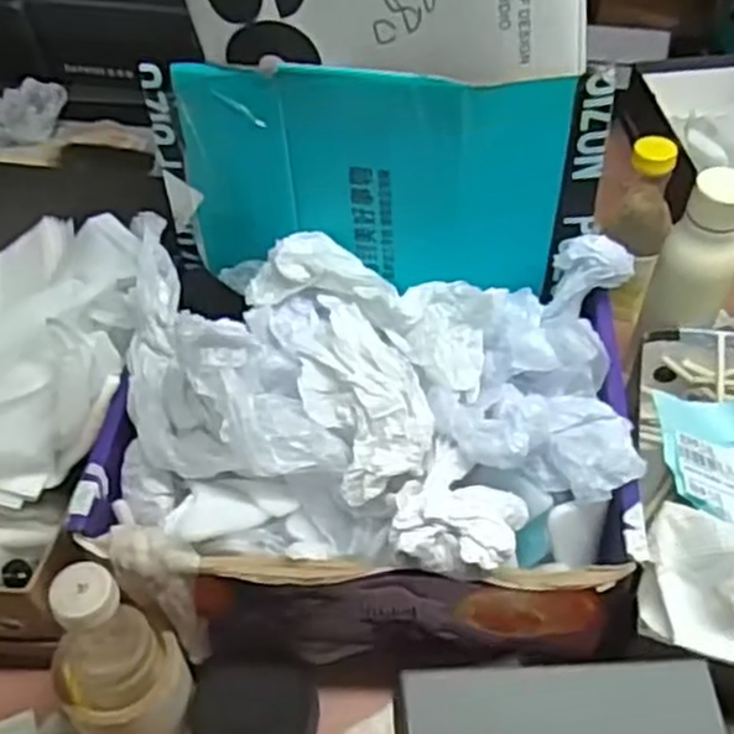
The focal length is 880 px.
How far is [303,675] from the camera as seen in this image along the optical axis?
2.194ft

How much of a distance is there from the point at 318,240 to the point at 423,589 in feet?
0.984

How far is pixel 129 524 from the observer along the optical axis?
0.638 m

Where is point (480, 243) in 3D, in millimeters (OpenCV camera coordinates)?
(96, -104, 739)

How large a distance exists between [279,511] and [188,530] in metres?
0.069

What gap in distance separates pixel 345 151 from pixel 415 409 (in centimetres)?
21.4

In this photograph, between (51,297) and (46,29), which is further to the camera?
(46,29)

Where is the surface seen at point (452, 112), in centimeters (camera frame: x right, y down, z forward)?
(6.4, -19.2, 65.7)

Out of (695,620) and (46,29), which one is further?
(46,29)

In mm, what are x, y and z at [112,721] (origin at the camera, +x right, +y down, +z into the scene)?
(-176, 244, 612)

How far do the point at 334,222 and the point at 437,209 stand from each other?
91 millimetres

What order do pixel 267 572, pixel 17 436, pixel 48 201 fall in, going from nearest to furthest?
pixel 267 572 → pixel 17 436 → pixel 48 201

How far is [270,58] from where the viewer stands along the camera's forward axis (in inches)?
25.80

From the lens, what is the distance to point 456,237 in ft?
2.418

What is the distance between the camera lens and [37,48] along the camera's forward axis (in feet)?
3.044

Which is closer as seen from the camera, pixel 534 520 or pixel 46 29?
pixel 534 520

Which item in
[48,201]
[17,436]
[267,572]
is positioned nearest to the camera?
[267,572]

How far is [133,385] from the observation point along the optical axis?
2.269 feet

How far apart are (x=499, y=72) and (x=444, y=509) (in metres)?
0.311

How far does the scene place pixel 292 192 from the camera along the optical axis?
734 mm

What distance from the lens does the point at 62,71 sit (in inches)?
37.26

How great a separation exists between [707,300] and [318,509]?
0.392 meters

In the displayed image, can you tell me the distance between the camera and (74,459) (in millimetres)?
711
